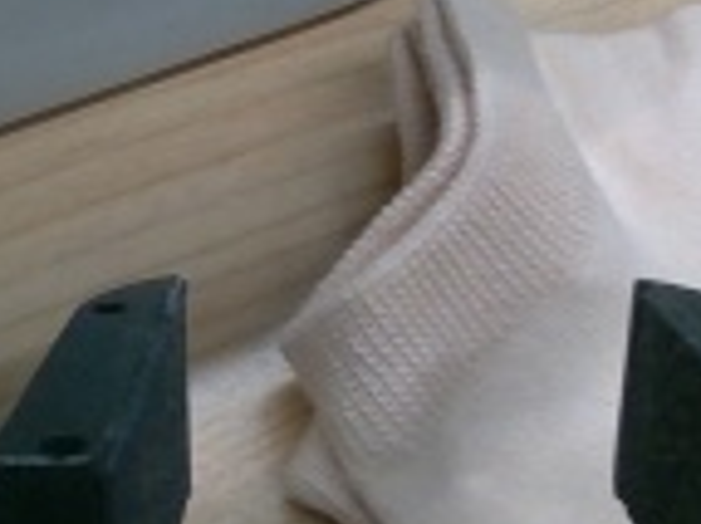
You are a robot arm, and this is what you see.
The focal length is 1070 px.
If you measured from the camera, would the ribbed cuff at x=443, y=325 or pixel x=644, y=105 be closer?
The ribbed cuff at x=443, y=325 is nearer.

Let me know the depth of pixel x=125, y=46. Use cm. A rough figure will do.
Maybe 14 centimeters.

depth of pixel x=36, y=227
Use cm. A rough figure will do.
13 centimeters from the camera.

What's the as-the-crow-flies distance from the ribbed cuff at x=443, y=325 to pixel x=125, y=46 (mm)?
It comes to 61 millimeters.

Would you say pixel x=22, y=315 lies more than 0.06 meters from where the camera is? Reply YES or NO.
YES

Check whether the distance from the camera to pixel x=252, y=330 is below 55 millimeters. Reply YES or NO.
NO

